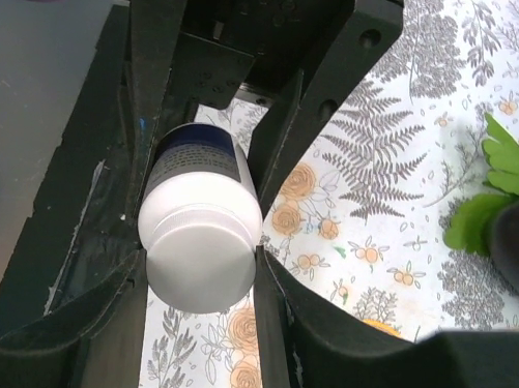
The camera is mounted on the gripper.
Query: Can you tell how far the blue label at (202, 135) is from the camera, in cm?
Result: The depth is 18.6 cm.
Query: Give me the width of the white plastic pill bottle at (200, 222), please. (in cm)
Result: Looks like 4.6 cm.
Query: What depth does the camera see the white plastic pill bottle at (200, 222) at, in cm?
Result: The white plastic pill bottle at (200, 222) sits about 13.5 cm away.
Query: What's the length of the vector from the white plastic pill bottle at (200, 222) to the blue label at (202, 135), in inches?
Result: roughly 2.5 in
